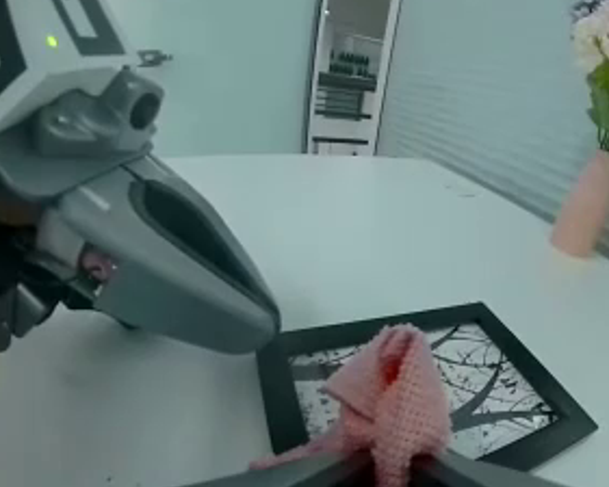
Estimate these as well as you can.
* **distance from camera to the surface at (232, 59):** 62.1 in
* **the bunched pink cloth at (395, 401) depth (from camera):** 3.6 in
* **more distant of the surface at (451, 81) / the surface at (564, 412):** the surface at (451, 81)
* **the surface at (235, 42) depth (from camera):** 60.8 in
